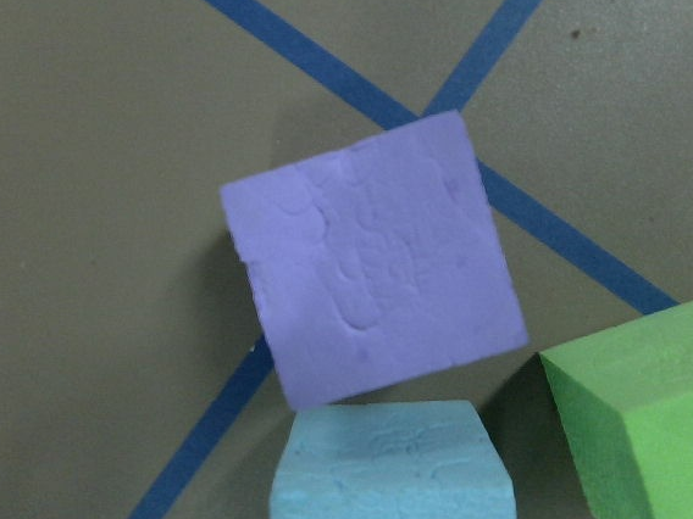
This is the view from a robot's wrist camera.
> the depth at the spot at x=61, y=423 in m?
about 0.199m
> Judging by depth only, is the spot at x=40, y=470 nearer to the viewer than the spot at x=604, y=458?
no
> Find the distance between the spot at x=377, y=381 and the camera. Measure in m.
about 0.136m
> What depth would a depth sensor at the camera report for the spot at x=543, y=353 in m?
about 0.189m
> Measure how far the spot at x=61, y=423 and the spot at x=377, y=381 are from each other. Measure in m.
about 0.128m
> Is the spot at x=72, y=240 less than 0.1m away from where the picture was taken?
no
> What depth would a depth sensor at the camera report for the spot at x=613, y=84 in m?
about 0.184m
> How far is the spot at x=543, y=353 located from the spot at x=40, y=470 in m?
about 0.180m
